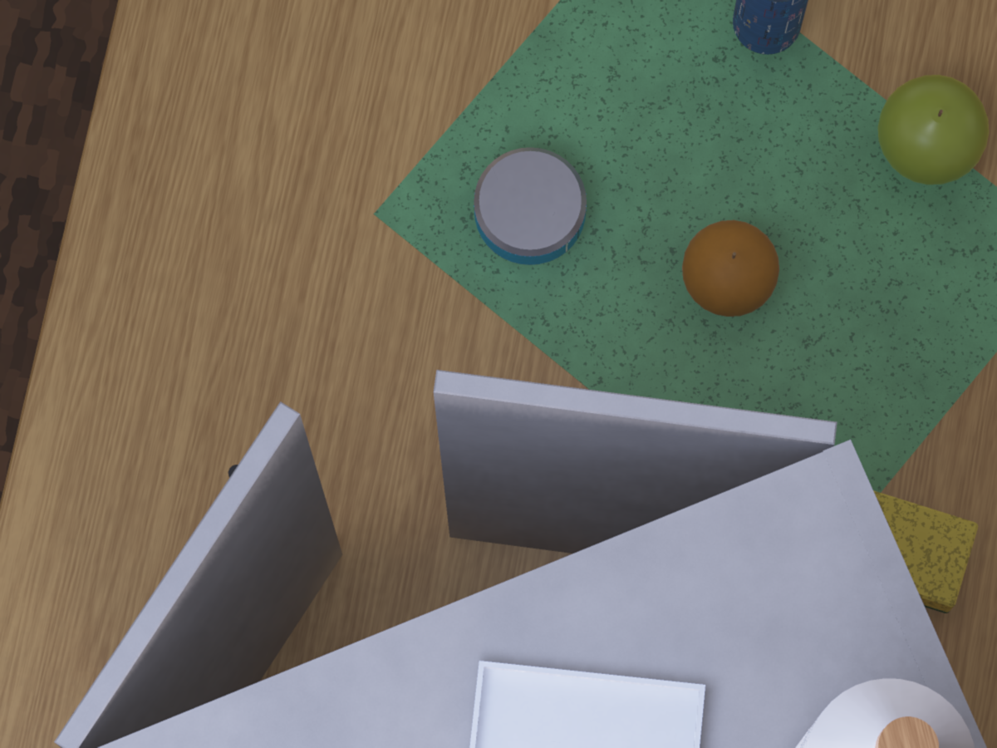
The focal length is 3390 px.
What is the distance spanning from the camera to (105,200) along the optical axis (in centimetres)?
259.2

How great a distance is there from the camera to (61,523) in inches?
99.93

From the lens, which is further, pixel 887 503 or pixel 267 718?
pixel 887 503

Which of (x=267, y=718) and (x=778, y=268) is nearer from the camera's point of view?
(x=267, y=718)

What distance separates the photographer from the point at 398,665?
6.541ft

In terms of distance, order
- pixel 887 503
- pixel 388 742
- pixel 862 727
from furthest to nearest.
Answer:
pixel 887 503, pixel 388 742, pixel 862 727

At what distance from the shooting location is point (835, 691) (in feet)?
6.526

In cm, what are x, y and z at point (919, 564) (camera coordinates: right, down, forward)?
(30.9, 14.0, 249.1)

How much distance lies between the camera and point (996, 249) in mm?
2579

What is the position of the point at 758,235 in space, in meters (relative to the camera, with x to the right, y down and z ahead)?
(0.194, -0.103, 2.524)

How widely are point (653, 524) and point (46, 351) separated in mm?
713

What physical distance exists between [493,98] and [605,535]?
14.94 inches

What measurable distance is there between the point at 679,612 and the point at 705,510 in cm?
6.3

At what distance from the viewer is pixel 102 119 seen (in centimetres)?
260.6

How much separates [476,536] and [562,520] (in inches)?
5.12

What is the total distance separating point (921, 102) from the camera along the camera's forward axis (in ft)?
8.291

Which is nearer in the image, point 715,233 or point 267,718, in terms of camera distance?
point 267,718

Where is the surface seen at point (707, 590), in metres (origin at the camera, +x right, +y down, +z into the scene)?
(0.123, 0.128, 2.002)

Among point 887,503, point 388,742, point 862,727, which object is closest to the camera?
point 862,727

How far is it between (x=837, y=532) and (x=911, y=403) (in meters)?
0.560

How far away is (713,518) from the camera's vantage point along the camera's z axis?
6.600ft

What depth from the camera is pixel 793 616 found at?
1.999 meters

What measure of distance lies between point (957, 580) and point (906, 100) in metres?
0.360
